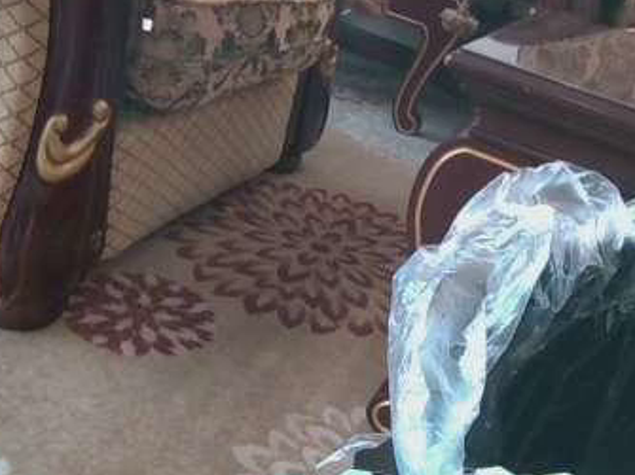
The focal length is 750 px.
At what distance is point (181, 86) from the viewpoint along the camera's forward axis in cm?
105.1

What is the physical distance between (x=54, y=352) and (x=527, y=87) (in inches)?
26.83

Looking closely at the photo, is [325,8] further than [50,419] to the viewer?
Yes

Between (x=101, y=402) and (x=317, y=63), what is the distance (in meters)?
0.937

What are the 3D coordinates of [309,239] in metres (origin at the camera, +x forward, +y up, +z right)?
(1.472, -0.005, -0.013)

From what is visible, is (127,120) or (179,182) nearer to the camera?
(127,120)

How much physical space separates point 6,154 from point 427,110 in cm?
180.7

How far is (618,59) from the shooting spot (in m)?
1.016

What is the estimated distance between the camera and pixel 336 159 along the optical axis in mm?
1913

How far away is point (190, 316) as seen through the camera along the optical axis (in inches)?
45.14

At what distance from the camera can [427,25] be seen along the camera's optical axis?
6.895 feet

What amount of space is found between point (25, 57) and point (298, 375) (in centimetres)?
54.0

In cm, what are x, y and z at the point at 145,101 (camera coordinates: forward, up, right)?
(104.8, 18.4, -23.3)

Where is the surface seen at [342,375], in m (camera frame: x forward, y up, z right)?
(1.099, -0.206, 0.037)

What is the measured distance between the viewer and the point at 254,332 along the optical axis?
3.769 feet

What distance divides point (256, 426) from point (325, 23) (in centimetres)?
76.7

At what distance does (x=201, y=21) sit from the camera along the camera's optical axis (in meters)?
1.031

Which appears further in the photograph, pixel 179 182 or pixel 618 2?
pixel 618 2

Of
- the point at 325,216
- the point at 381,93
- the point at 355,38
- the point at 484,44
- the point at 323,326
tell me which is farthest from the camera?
the point at 355,38

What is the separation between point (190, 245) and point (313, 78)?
50.1cm

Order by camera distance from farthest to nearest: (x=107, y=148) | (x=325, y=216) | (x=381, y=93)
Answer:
(x=381, y=93), (x=325, y=216), (x=107, y=148)

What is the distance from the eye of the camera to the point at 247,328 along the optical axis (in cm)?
115.5

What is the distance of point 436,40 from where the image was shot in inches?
83.38
